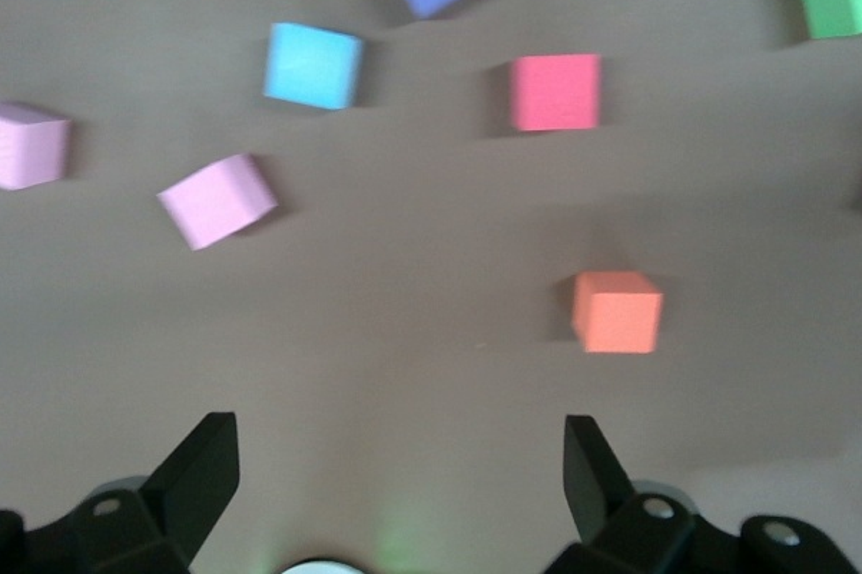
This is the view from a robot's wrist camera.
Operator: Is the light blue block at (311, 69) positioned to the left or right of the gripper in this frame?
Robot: Left.
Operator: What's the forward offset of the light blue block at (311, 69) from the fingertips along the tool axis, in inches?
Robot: Roughly 12.2 in.
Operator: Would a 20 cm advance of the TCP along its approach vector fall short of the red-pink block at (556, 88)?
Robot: Yep.
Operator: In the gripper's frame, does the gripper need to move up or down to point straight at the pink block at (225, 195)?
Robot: Up.
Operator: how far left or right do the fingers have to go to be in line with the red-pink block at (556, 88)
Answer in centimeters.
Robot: Right by 10.9 cm.
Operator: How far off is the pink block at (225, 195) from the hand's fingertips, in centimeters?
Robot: Roughly 38.1 cm.
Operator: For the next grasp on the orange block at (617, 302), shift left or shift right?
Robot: Right.
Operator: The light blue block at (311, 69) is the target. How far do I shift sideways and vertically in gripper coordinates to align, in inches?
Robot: Left by 3.6 in / up by 6.8 in.
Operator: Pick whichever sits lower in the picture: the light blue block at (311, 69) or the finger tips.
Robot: The finger tips.
